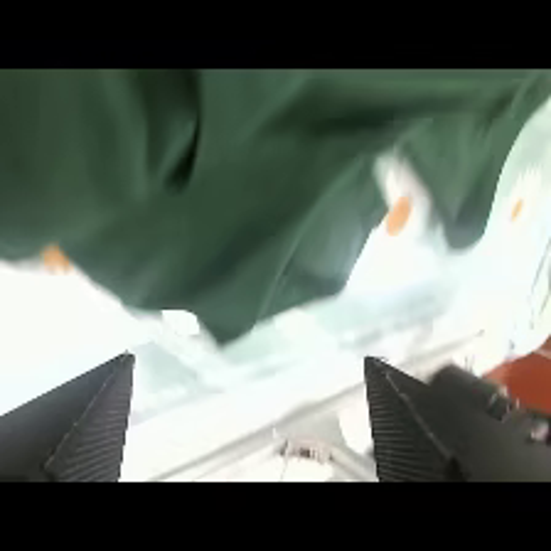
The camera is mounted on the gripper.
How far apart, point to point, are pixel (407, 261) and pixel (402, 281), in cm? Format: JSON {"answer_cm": 2.0}
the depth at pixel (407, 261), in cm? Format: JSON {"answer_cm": 54.7}
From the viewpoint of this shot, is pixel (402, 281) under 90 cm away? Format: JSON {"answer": true}
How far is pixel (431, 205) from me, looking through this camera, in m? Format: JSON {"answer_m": 0.539}
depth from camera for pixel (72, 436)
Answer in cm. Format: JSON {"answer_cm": 8.5}
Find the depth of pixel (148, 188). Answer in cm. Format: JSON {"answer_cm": 28.3}
